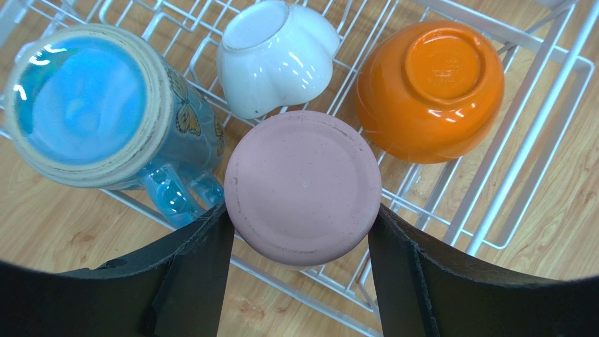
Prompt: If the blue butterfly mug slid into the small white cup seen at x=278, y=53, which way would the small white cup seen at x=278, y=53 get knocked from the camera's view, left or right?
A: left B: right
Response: B

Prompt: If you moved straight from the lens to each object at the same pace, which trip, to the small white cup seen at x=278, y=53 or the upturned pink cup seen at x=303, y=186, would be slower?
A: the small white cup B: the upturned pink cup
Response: A

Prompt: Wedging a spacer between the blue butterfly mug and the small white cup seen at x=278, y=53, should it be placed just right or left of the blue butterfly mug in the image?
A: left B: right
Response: B

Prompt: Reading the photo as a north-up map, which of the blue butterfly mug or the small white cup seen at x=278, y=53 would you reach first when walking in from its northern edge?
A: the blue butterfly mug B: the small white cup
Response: B

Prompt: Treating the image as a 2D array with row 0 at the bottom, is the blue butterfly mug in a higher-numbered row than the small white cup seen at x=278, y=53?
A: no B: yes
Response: A

